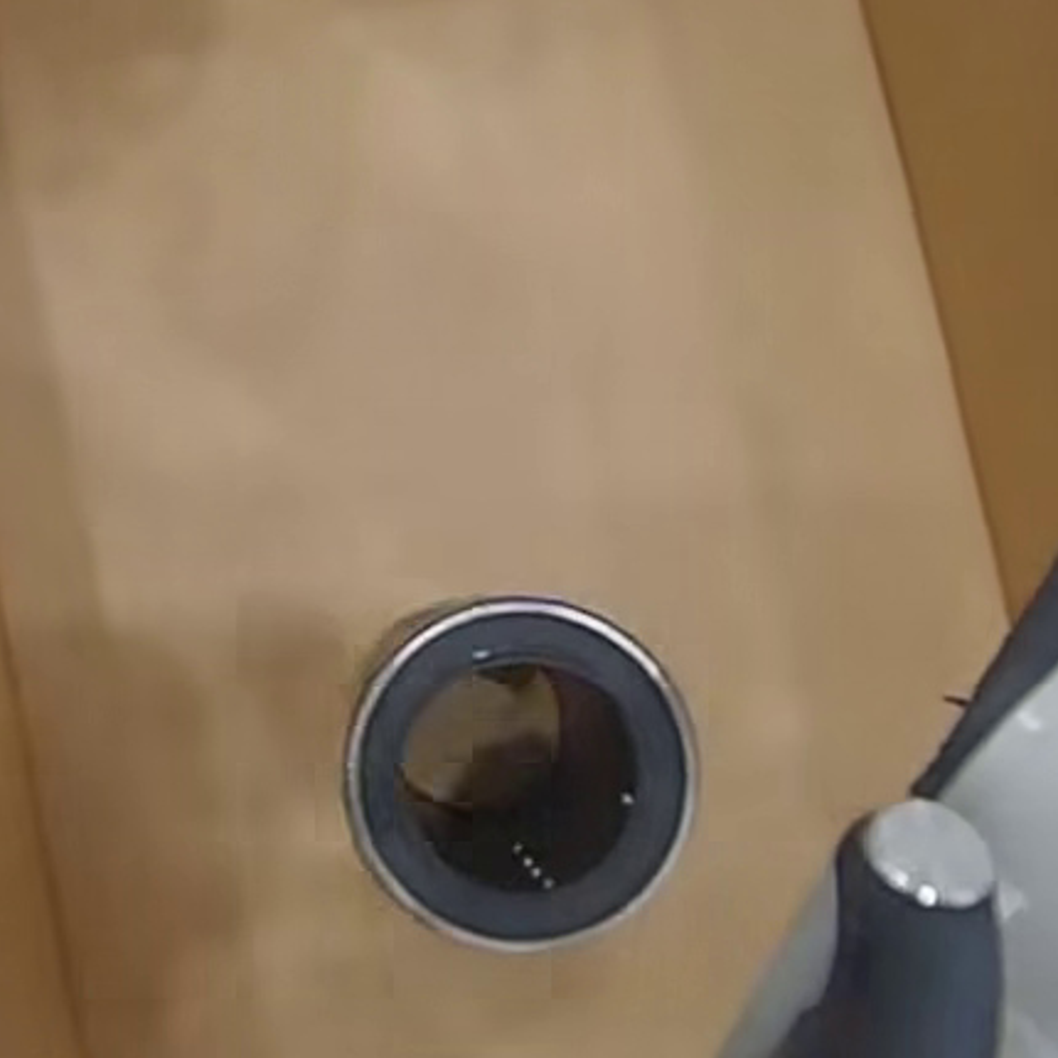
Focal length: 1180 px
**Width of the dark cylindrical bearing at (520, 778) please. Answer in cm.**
5.0cm

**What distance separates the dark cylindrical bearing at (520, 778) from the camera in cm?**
23.3cm

